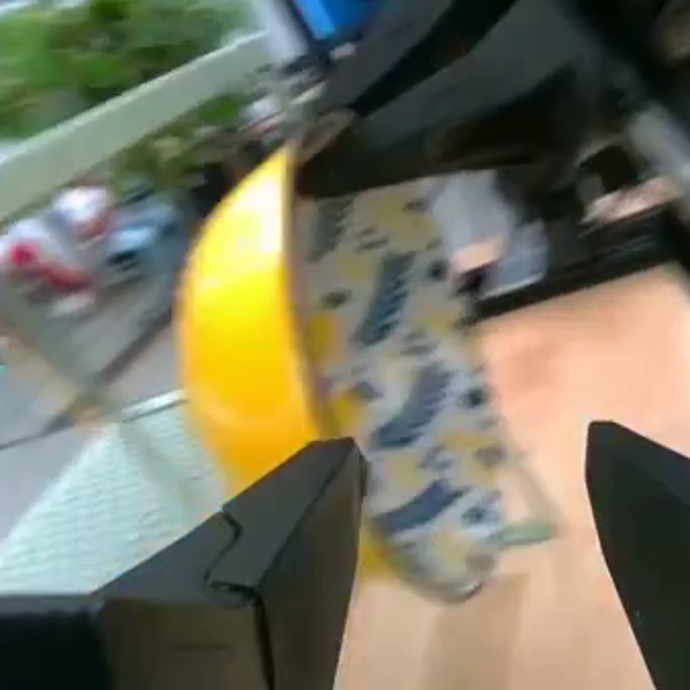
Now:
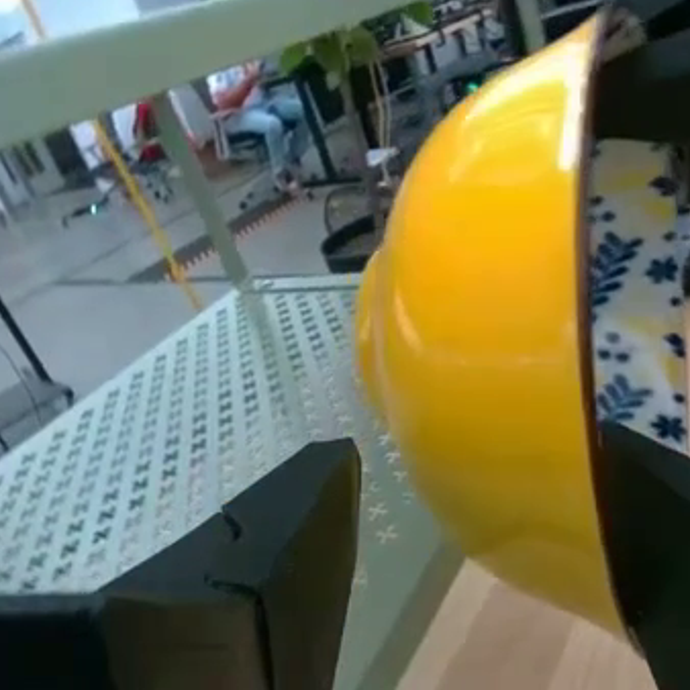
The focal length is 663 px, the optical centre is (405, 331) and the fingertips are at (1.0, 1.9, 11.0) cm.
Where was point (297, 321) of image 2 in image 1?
[180, 436]
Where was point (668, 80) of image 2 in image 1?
[378, 148]
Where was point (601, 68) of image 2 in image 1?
[303, 166]
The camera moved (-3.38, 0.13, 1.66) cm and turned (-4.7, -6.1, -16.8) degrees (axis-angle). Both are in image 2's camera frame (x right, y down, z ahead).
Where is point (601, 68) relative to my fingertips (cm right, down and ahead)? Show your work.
Match in image 1: (303, 166)
Lens distortion: small
With the camera's turn undone = (303, 166) rotated by (4.7, 6.1, 16.8) degrees = (433, 96)
Parallax in x = 433 - 601 = -168 px
Pixels from centre = 433 - 405 = 28 px
Depth = (focal length · move right - pixels from centre · move ahead) / parallax = (663 · (-3.38) - 28 · 1.66) / (-168) = (-2240.94 - 46.48) / (-168) = -2287.42 / (-168) = 13.6 cm
Right of the camera = (x - centre x) · depth / focal length = (601 - 405) · 13.6 / 663 = 4.0 cm
Down from the camera = (y - centre y) · depth / focal length = (68 - 331) · 13.6 / 663 = -5.4 cm
From the fingertips = (right, down, depth) - fingertips = (4.0, -5.4, 13.6) - (1.0, 1.9, 11.0) = (3.0, -7.3, 2.6) cm
Would the fingertips close on that exact spot? no
